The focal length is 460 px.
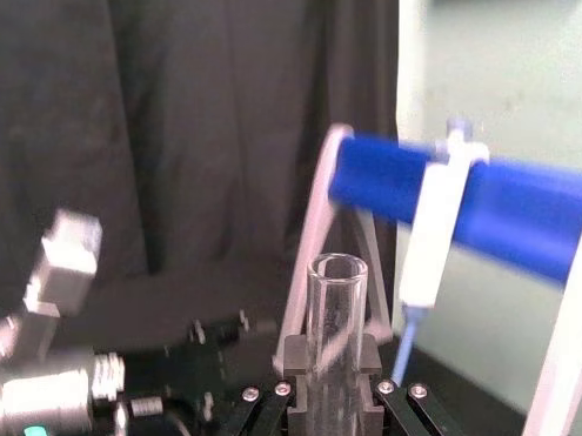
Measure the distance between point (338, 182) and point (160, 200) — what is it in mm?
394

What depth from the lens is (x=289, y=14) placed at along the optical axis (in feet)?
2.50

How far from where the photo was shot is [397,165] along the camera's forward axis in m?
0.41

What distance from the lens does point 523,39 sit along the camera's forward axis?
0.69 m

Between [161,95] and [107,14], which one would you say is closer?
[107,14]

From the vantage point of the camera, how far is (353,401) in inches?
5.57

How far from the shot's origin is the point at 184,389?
34.9 centimetres

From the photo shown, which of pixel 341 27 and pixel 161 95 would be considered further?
pixel 341 27

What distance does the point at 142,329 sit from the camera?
633 mm

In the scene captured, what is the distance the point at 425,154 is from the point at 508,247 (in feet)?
0.35

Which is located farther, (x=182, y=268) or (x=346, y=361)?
(x=182, y=268)

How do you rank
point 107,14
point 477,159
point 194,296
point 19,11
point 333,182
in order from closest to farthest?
point 477,159
point 333,182
point 19,11
point 107,14
point 194,296

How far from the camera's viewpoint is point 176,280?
767mm

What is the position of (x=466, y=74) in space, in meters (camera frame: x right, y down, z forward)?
(0.300, -0.246, 0.782)

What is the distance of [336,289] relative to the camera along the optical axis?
134 millimetres

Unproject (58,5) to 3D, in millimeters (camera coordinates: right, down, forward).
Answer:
(-305, -279, 596)

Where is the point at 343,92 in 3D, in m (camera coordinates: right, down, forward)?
(0.096, -0.227, 0.829)

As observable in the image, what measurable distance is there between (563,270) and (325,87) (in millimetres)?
611

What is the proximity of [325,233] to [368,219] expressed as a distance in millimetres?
60

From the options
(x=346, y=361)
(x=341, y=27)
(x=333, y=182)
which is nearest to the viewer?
(x=346, y=361)

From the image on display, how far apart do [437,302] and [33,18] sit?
0.84 meters

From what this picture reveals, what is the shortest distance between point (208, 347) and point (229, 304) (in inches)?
12.24

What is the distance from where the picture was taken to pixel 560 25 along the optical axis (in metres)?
0.64
